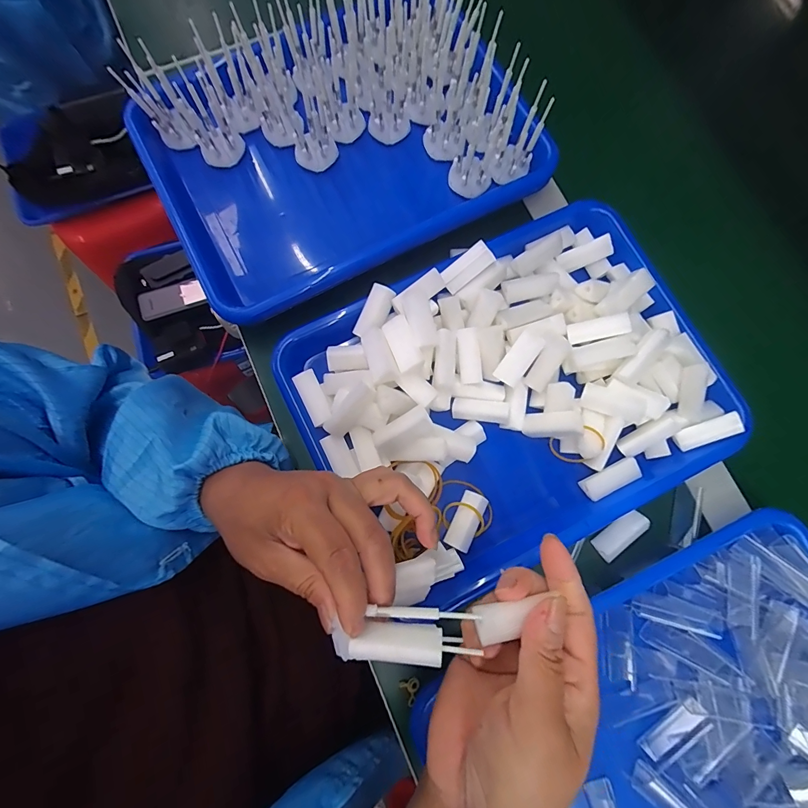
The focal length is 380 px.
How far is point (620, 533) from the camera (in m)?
0.305
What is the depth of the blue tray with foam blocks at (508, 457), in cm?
31.6
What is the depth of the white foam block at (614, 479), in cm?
31.3
